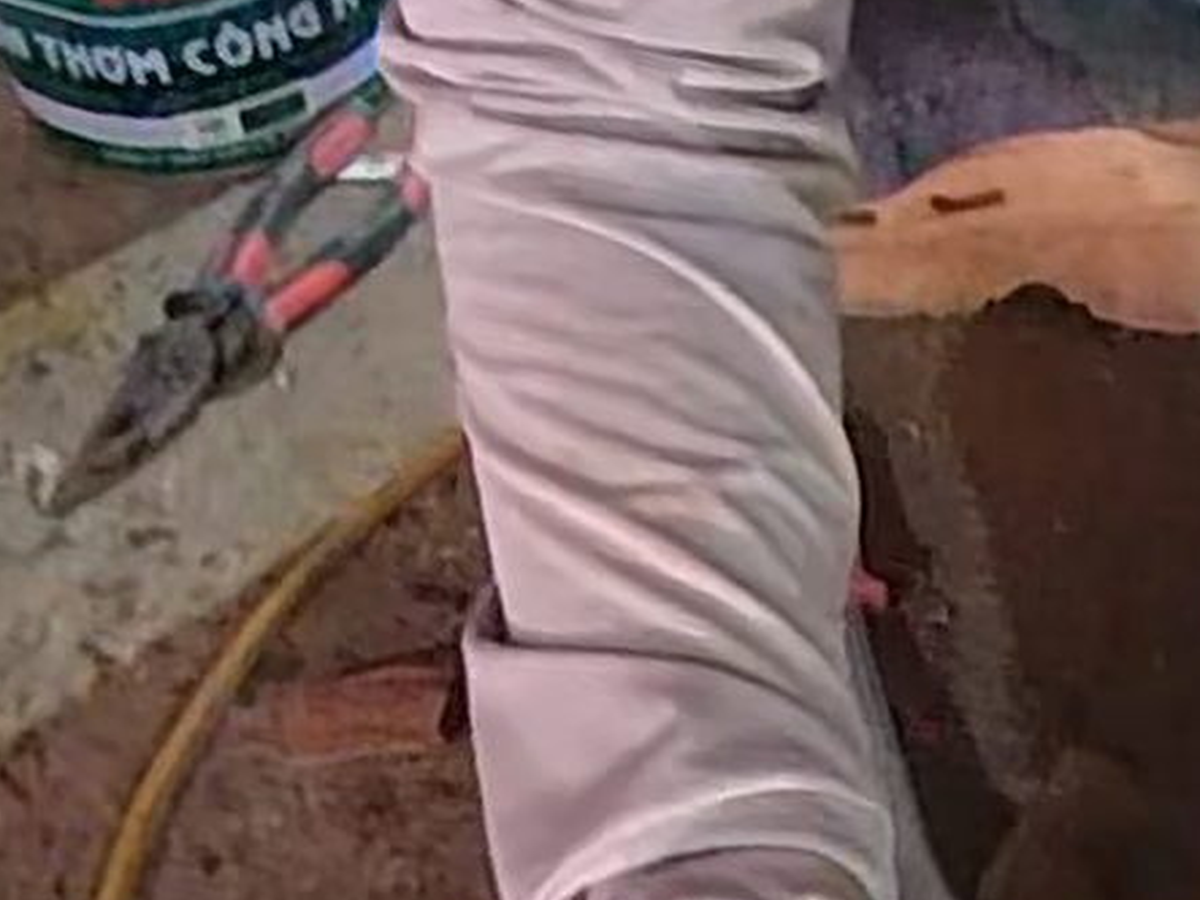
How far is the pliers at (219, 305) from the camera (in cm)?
67.4
